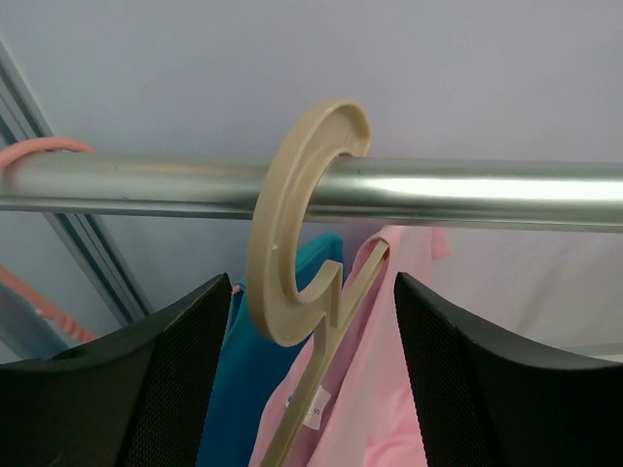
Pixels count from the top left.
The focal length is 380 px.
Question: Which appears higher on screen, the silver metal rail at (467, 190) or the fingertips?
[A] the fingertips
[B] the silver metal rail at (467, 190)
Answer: B

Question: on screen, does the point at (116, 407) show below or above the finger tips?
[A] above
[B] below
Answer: B

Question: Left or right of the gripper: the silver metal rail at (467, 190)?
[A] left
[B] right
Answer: B

